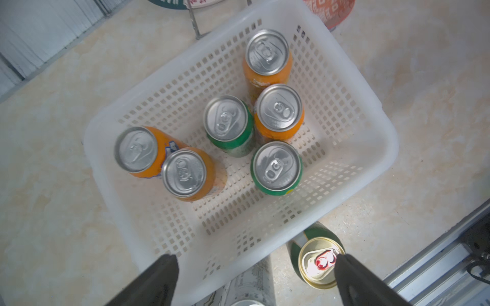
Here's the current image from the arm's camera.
side-to-side offset of the white basket at x=222, y=232 from fingertips
A rough figure will do.
Answer: Left 5 centimeters.
State the lateral offset of the orange can at x=268, y=60 with respect to the gripper tips. A rough figure will do.
Answer: Right 2 centimeters.
What advance is still needed to bring the fingertips level with the orange can at x=268, y=60? A rough figure will do.
Answer: Around 17 centimeters.
Measure how far the orange can at x=268, y=60 sits above or below the gripper's centerline in the wrist view. A rough figure will do.
Answer: Up 9 centimeters.
Is the white basket at x=222, y=232 still farther away than 9 centimeters along the line the tool tip is pointing? (yes/no)
Answer: Yes.
